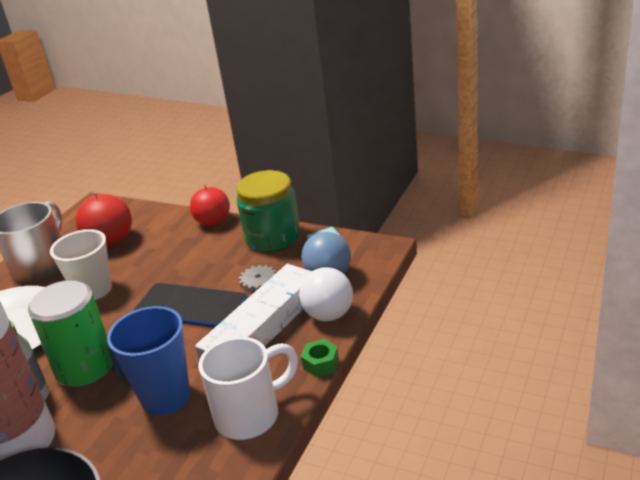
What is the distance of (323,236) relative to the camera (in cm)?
101.2

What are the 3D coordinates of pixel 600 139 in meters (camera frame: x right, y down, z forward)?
(1.034, -0.370, 2.818)

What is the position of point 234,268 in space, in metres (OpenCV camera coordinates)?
(-0.122, 0.041, 1.092)

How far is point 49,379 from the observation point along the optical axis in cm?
93.7

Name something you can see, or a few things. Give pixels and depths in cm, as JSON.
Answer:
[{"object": "phone", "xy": [194, 303], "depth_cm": 102.0}, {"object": "nut", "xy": [319, 352], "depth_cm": 91.0}]

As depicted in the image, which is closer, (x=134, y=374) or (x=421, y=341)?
(x=134, y=374)

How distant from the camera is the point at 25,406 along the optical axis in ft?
2.636

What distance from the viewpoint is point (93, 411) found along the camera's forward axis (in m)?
0.882

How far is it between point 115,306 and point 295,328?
264mm

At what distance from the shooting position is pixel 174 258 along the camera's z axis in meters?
1.132

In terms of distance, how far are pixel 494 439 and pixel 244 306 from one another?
104.2 cm

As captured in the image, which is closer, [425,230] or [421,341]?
[421,341]

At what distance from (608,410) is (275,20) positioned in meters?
1.237

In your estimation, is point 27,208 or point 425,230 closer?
point 27,208

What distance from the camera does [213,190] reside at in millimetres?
1176

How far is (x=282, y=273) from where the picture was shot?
1007mm

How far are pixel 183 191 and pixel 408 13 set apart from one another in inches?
43.06

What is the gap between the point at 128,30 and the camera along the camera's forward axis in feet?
12.130
